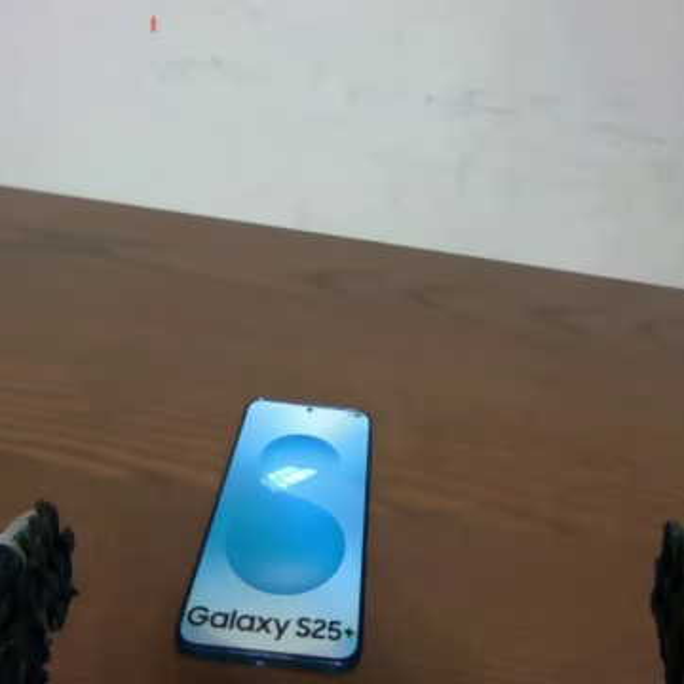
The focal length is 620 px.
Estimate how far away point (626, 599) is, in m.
0.297
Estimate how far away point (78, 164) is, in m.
0.589
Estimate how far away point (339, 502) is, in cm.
31.2
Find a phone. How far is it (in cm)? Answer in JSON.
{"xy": [272, 607], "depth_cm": 25.8}
